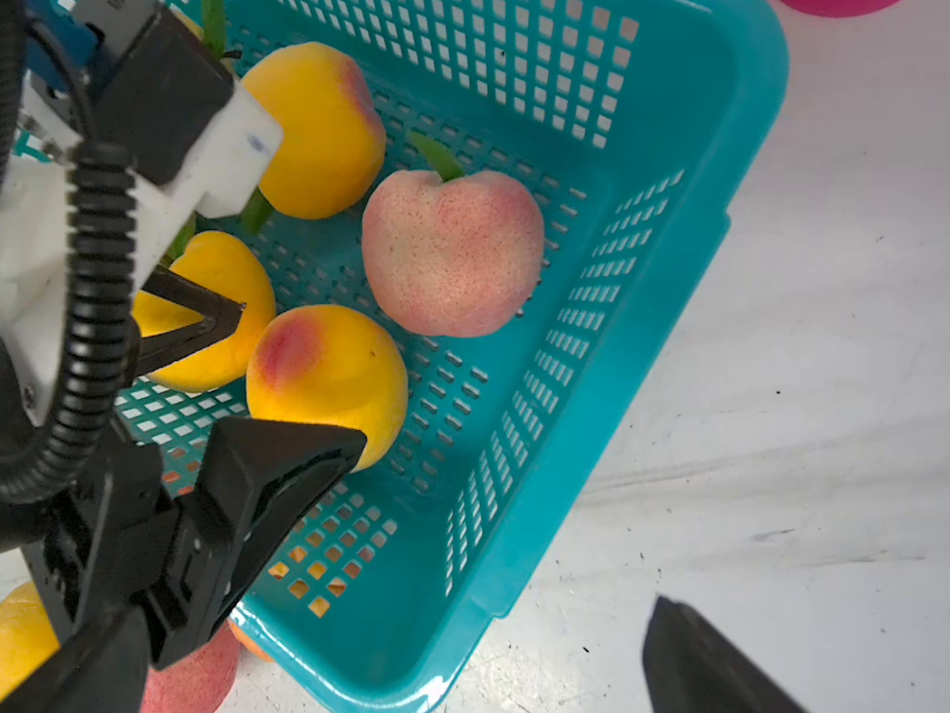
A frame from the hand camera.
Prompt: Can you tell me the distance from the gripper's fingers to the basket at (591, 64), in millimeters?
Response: 207 millimeters.

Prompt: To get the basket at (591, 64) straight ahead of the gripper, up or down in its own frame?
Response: Up.

